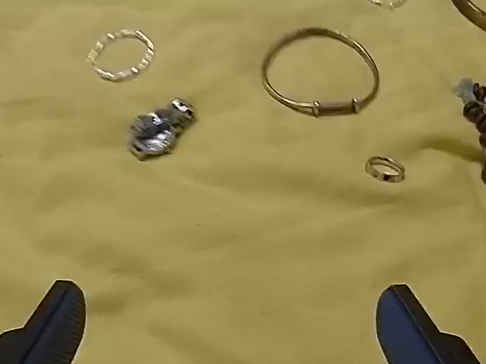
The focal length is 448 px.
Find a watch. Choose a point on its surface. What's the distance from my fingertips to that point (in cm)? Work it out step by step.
Where the fingertips would meet: pixel (228, 284), depth ≈ 13.1 cm
Watch: pixel (161, 128), depth ≈ 23.5 cm
Forward = object depth − fingertip depth = 23.5 − 13.1 = 10.4 cm
Right of the fingertips ≈ -3.6 cm
Down from the fingertips ≈ -5.6 cm
Straight-line distance = √(forward² + right² + down²) = √(10.4² + (-3.6)² + (-5.6)²) = 12.3 cm
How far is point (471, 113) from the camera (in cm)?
22.8
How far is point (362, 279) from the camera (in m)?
0.185
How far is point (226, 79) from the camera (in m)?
0.252
